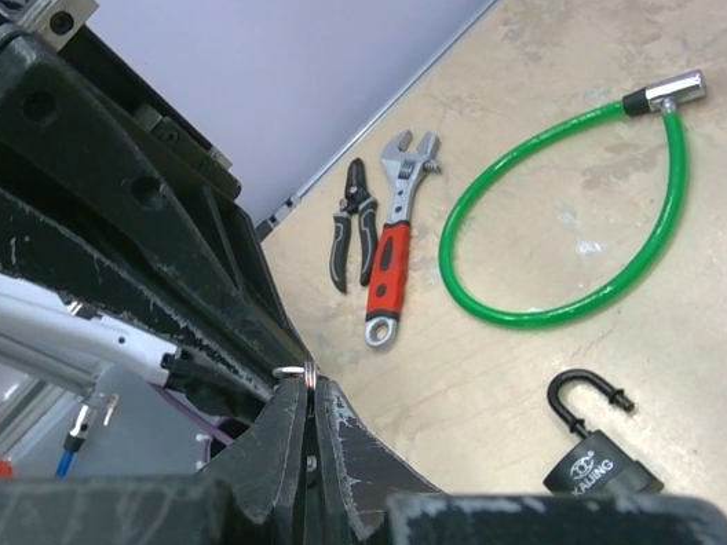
Point (561, 142) is at a depth of 56cm.
The direct distance between point (84, 176) and point (561, 142) works out to 49cm.
In this image, the depth of point (722, 252) is roughly 43cm.
